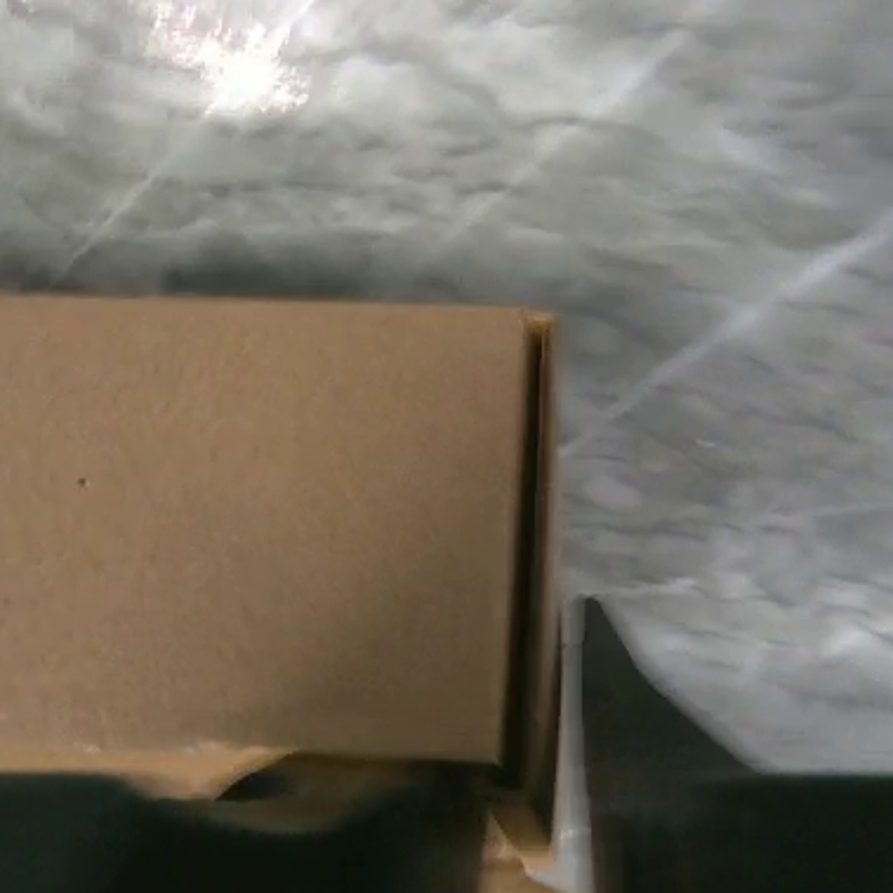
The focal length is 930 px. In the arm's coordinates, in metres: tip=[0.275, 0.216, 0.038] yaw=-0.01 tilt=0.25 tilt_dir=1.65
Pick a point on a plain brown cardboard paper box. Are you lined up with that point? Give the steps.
Plain brown cardboard paper box: at (168, 543)
Spot straight below the gripper: (546, 519)
Error right in the picture ≈ -0.033 m
Error up in the picture ≈ 0.045 m (measured parallel to the ground, though from here the point appears below the landing spot)
Picture right, in the arm's axes = (cos(yaw), sin(yaw)) = (cos(-0.01), sin(-0.01)) = (1.000, -0.010)
Picture up, in the arm's axes = (-sin(yaw), cos(yaw)) = (0.010, 1.000)
Move = error right * picture right + error up * picture up = -0.033 * (1.000, -0.010) + 0.045 * (0.010, 1.000) = (-0.033, 0.045) m
New position = tip + move = (0.275, 0.216) + (-0.033, 0.045) = (0.242, 0.261) m
Distance to move = sqrt((-0.033)^2 + 0.045^2) = 0.056 m
Lined up (within 0.02 m)? 0.056 >= 0.02, so no
